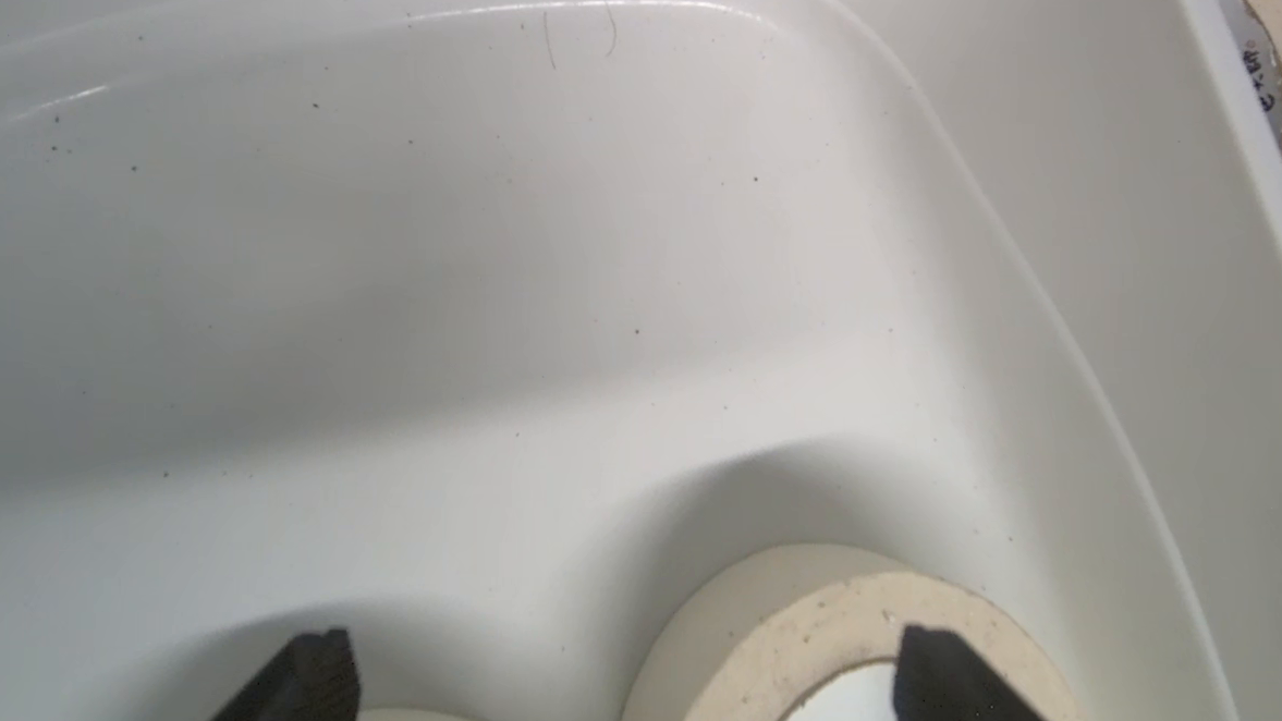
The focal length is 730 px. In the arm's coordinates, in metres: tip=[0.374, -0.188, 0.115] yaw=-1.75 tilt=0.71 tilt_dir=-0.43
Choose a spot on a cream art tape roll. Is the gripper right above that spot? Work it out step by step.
Cream art tape roll: at (802, 615)
Going straight down, the gripper lands at: (536, 548)
Offset right in the image ~ 0.057 m
Offset up in the image ~ -0.011 m
Image right, in the arm's axes = (cos(yaw), sin(yaw)) = (cos(-1.75), sin(-1.75)) = (-0.178, -0.984)
Image up, in the arm's axes = (-sin(yaw), cos(yaw)) = (0.984, -0.178)
Move = offset right * image right + offset up * image up = 0.057 * (-0.178, -0.984) + (-0.011) * (0.984, -0.178) = (-0.021, -0.054) m
Target = tip + move = (0.374, -0.188) + (-0.021, -0.054) = (0.353, -0.242) m
Distance to move = sqrt((-0.021)**2 + (-0.054)**2) = 0.058 m
Lined up (within 0.02 m)? 0.058 >= 0.02, so no
